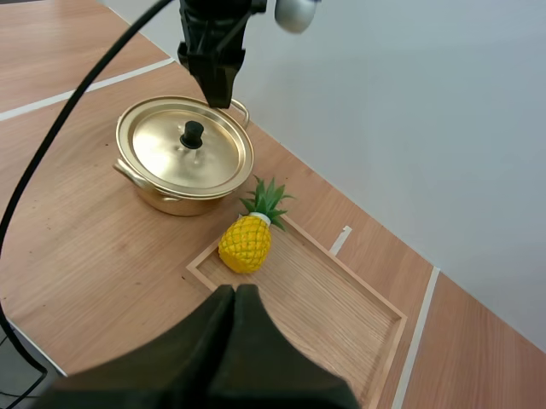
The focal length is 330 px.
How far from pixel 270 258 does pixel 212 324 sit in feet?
1.185

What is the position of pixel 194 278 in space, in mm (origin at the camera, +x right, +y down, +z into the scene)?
(-92, 80, 375)

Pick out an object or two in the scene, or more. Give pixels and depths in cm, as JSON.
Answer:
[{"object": "pot", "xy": [183, 153], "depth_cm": 40.1}, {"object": "tray", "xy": [341, 316], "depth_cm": 42.9}, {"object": "pineapple", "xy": [246, 241], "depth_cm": 37.2}]

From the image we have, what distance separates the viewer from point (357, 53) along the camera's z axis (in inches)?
17.47

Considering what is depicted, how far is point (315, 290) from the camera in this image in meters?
0.437

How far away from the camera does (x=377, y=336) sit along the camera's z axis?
432 mm

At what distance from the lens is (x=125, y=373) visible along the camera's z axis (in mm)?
52

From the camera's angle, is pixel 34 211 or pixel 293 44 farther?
pixel 293 44

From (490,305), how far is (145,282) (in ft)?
1.779

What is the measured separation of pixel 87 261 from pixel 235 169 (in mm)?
203

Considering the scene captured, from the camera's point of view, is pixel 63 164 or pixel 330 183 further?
pixel 330 183

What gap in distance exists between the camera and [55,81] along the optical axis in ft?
1.600

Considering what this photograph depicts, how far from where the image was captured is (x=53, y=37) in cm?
53.7

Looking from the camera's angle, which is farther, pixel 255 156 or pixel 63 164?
pixel 255 156

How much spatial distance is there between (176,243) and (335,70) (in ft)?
1.073

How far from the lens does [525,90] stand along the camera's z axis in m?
0.370

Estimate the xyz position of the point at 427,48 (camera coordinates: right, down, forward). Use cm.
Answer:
(18.5, -19.3, 39.8)

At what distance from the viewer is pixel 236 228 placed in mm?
382
